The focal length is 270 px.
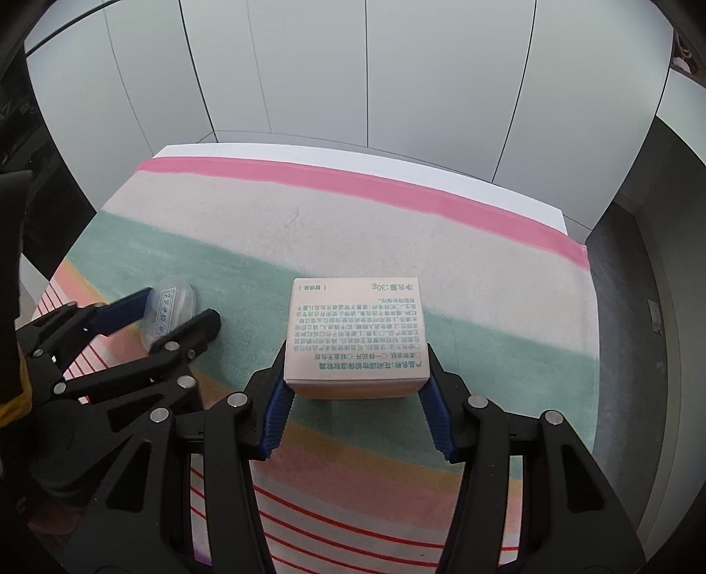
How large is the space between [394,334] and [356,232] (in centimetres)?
11.1

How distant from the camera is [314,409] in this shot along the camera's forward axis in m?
0.128

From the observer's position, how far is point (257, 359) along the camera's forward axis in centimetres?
14.3

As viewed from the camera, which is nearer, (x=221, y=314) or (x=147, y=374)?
(x=147, y=374)

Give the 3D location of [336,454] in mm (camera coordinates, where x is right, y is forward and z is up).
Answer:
(-9, 115, -88)

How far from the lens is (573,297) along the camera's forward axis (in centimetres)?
15.6

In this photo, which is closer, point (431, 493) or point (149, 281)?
point (431, 493)

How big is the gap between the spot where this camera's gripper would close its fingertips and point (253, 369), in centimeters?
6.1

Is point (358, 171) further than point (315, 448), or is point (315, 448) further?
point (358, 171)

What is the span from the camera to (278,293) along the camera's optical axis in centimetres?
16.7

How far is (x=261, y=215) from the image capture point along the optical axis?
0.682 feet

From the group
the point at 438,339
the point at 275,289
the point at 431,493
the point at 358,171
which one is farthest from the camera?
the point at 358,171

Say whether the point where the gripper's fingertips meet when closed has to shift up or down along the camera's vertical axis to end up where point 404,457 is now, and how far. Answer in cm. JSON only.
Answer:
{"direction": "down", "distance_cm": 5.3}

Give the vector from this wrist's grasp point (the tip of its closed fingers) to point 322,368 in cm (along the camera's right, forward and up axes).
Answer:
(-1.2, -3.9, 0.5)

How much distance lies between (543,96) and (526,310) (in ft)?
2.475

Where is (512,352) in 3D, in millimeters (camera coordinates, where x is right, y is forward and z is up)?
(95, 139, -44)

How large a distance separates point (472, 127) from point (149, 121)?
131.7 centimetres

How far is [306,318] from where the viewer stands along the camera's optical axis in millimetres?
100

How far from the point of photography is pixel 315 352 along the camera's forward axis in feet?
0.307

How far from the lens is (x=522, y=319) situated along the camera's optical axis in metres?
0.150

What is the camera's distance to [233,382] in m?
0.135

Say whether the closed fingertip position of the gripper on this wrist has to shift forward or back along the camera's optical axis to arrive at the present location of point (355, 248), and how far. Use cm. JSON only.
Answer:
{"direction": "forward", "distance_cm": 5.6}

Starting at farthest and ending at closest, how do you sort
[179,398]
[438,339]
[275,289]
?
[275,289], [438,339], [179,398]

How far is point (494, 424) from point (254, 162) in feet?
0.954

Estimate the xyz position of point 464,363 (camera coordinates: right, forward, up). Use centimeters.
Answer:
(6.2, 13.8, -4.8)

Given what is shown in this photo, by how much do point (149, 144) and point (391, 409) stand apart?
1390 mm
